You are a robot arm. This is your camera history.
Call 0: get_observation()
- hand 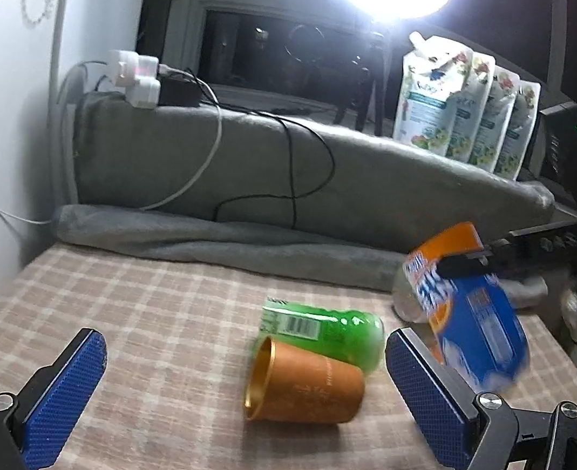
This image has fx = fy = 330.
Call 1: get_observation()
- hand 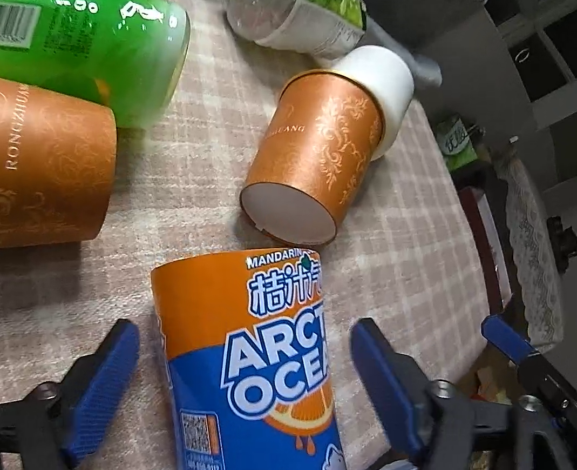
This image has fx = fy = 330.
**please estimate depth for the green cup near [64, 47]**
8.5 centimetres

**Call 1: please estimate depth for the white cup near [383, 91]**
19.5 centimetres

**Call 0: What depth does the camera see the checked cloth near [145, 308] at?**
32.8 centimetres

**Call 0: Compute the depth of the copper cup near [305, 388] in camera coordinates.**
22.0 centimetres

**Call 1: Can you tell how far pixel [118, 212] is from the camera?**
13.3 centimetres

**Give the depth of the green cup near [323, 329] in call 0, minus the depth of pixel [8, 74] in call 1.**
20.7 centimetres

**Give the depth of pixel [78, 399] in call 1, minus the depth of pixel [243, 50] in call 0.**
-98.7 centimetres

